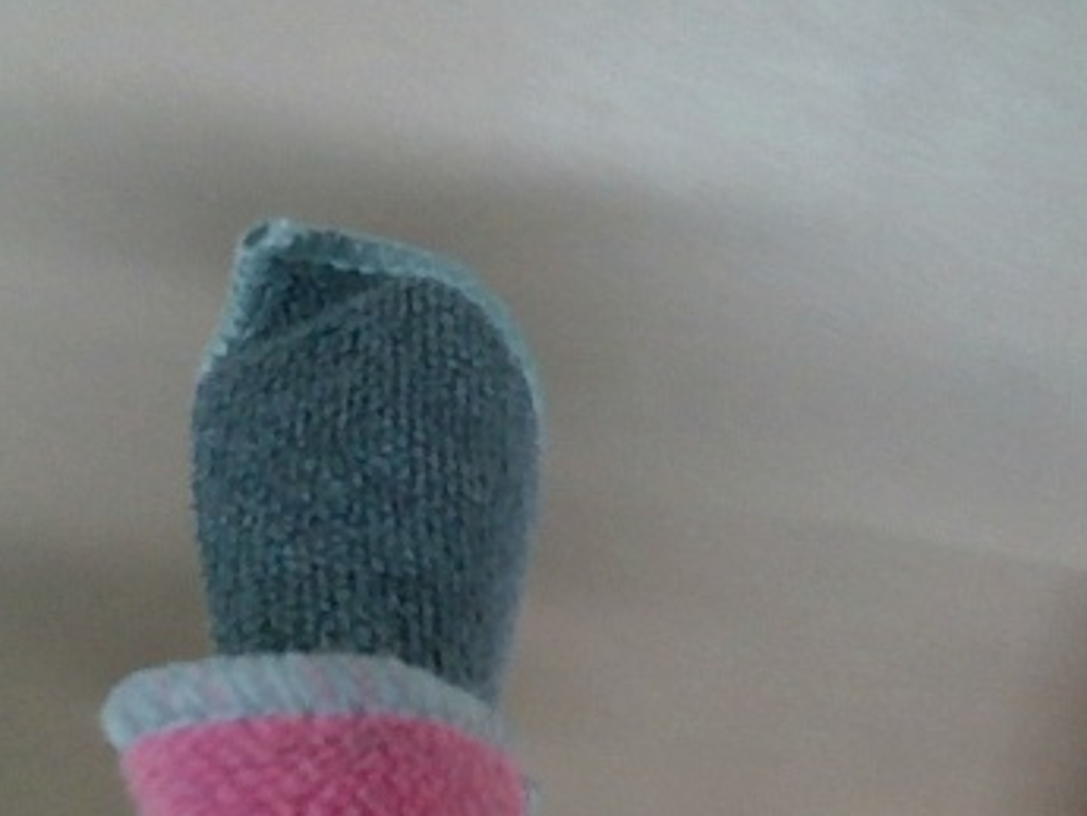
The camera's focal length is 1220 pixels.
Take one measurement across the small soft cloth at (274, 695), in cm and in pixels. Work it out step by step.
Actual size ≈ 3.8 cm
Edges: (115, 690), (496, 704)
Size in the image = sqrt((496 - 115)^2 + (704 - 690)^2) = 381 px
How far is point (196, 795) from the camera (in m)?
0.108
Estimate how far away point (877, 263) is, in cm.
30.8
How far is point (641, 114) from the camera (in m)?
0.305
